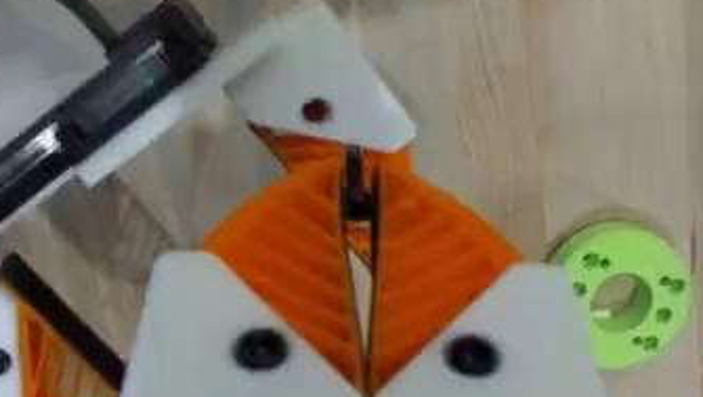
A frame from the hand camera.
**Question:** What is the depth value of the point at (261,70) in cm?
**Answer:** Around 22.6 cm

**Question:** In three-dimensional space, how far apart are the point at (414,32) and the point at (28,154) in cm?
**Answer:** Around 24.6 cm

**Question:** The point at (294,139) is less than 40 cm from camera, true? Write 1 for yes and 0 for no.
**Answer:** 1

